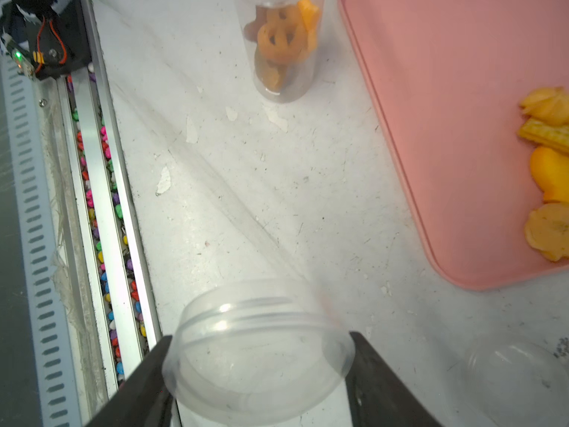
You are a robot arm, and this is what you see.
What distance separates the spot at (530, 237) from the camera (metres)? 0.223
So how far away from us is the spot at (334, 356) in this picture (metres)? 0.088
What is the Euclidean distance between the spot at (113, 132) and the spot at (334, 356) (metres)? 0.303
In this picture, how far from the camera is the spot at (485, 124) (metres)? 0.244
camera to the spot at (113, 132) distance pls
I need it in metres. 0.262
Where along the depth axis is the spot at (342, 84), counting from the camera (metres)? 0.257
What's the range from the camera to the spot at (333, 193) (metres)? 0.244
